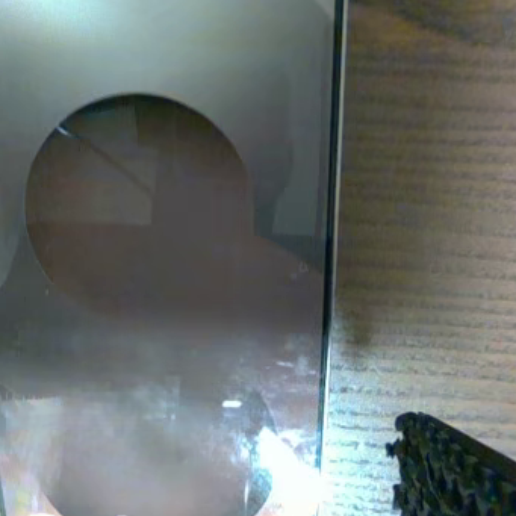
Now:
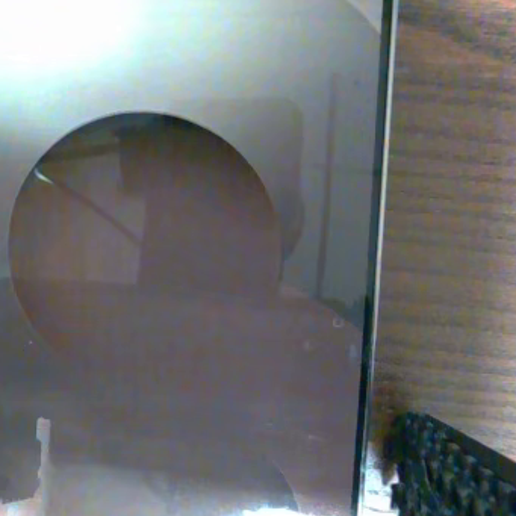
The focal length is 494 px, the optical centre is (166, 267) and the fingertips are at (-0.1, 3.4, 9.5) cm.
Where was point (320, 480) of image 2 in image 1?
[292, 398]
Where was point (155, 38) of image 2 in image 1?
[140, 29]
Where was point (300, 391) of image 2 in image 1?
[275, 326]
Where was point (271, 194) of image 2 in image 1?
[244, 159]
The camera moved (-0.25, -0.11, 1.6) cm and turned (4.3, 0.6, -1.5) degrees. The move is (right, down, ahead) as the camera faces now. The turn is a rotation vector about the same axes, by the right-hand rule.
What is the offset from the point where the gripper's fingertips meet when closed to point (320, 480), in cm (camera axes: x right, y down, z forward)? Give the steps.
Match in image 1: (292, 398)
Lens distortion: small
Corrected for the turn = (292, 398) rotated by (-4.3, -0.6, 1.5) degrees = (285, 441)
Disparity in y = 441 - 480 = -39 px
Pixels from centre = 441 - 267 = 174 px
Depth = (focal length * move down - pixels from centre * move ahead) / disparity = (494 * (-0.11) - 174 * 1.6) / (-39) = (-54.34 - 278.4) / (-39) = -332.74 / (-39) = 8.5 cm
Right of the camera = (x - centre x) * depth / focal length = (320 - 166) * 8.5 / 494 = 2.6 cm
Down from the camera = (y - centre y) * depth / focal length = (480 - 267) * 8.5 / 494 = 3.7 cm
Offset = (right, down, depth) - fingertips = (2.6, 3.7, 8.5) - (-0.1, 3.4, 9.5) = (2.7, 0.3, -1.0) cm
If I closed now, would that point be between the fingertips? maybe
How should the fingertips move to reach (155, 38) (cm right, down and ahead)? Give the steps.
Match in image 1: (140, 29)
Lens distortion: small
Corrected for the turn = (140, 29) rotated by (-4.3, -0.6, 1.5) degrees = (141, 72)
Disparity in y = 72 - 38 = 34 px
Pixels from centre = 72 - 267 = -195 px
Depth = (focal length * move down - pixels from centre * move ahead) / disparity = (494 * (-0.11) - (-195) * 1.6) / 34 = (-54.34 - (-312)) / 34 = 257.66 / 34 = 7.6 cm
Right of the camera = (x - centre x) * depth / focal length = (155 - 166) * 7.6 / 494 = -0.2 cm
Down from the camera = (y - centre y) * depth / focal length = (38 - 267) * 7.6 / 494 = -3.5 cm
Offset = (right, down, depth) - fingertips = (-0.2, -3.5, 7.6) - (-0.1, 3.4, 9.5) = (-0.1, -6.9, -1.9) cm
If I closed now, would that point be between the fingertips? no
